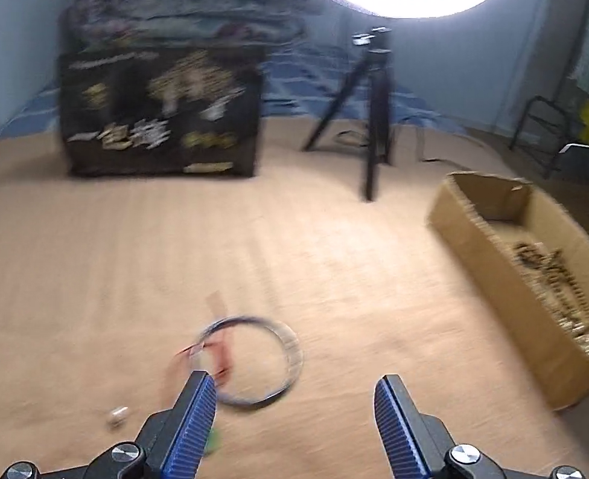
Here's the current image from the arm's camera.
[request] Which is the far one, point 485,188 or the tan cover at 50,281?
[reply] The more distant is point 485,188.
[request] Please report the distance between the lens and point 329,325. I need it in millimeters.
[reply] The camera is 269mm from point 329,325.
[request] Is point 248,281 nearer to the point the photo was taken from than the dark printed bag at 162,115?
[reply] Yep.
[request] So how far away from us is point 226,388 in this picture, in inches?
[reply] Roughly 8.5in.
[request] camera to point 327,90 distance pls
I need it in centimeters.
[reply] 83.5cm, roughly.
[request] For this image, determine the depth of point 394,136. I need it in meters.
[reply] 0.606m or so.
